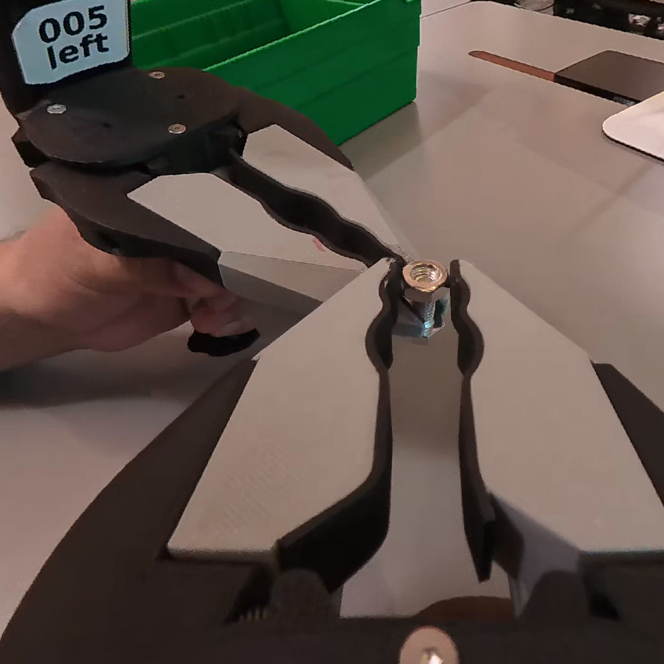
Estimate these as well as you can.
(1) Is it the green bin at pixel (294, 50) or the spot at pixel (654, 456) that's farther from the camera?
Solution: The green bin at pixel (294, 50)
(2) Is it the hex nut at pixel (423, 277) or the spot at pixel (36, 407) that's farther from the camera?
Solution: The spot at pixel (36, 407)
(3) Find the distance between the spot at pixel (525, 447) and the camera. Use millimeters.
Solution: 74 mm
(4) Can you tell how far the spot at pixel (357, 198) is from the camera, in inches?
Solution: 6.8 in
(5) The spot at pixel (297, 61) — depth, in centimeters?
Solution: 37.0 cm
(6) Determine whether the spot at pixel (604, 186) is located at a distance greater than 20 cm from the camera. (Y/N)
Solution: Y
